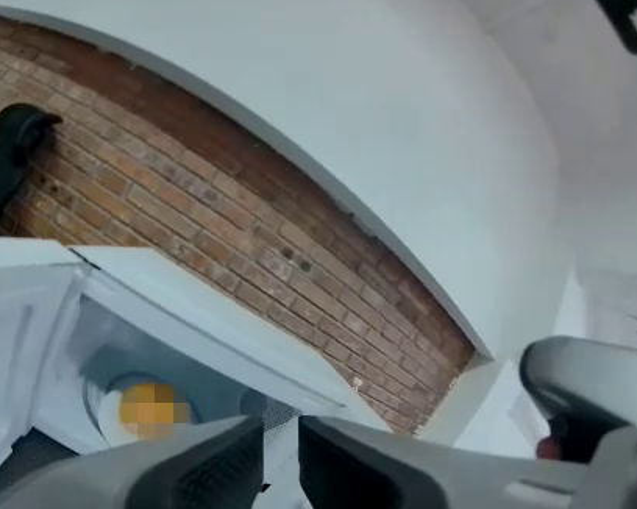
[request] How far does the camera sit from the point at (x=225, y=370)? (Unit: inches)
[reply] Somewhere near 8 in.
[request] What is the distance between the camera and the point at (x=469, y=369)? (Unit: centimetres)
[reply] Estimated at 109 cm.
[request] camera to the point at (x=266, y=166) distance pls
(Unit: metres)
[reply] Looks like 0.72 m.
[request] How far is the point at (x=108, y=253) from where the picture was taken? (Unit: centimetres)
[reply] 21 cm, roughly.
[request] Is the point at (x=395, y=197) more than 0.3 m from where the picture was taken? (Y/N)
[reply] Y.
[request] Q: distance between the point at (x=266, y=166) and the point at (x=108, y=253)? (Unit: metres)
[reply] It's about 0.59 m.
